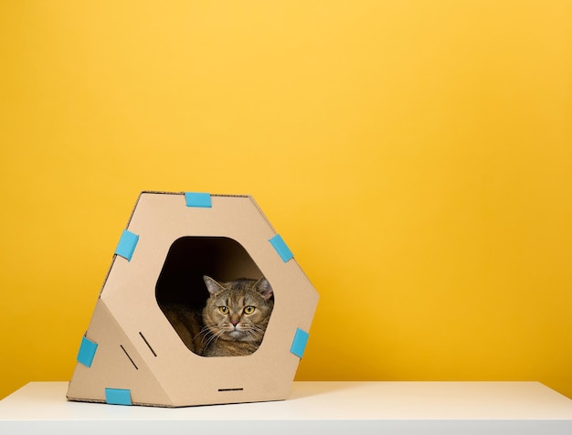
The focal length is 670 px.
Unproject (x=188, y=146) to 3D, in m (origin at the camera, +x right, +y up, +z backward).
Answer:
(-0.25, 0.18, -1.73)

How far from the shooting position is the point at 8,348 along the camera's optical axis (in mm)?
1688

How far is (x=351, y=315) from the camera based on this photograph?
5.75 feet

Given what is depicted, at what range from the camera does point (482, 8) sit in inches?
70.4

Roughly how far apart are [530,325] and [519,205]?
32 cm

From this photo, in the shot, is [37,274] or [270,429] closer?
[270,429]

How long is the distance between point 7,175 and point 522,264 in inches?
52.6

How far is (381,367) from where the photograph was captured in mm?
1759

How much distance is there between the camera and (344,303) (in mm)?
1753

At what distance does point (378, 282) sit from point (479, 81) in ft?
1.95

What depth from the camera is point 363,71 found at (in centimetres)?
177

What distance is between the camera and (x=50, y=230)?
170 cm

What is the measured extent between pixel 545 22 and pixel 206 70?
35.6 inches

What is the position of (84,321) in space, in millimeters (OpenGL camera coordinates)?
(-509, -262, -1704)

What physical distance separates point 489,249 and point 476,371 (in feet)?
1.04

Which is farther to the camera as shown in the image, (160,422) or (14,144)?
(14,144)

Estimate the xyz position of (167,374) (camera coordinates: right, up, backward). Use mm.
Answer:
(-216, -286, -1232)

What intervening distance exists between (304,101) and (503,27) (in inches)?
22.3

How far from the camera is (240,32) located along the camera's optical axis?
175cm

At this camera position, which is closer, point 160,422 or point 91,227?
point 160,422

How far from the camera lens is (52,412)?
121 cm
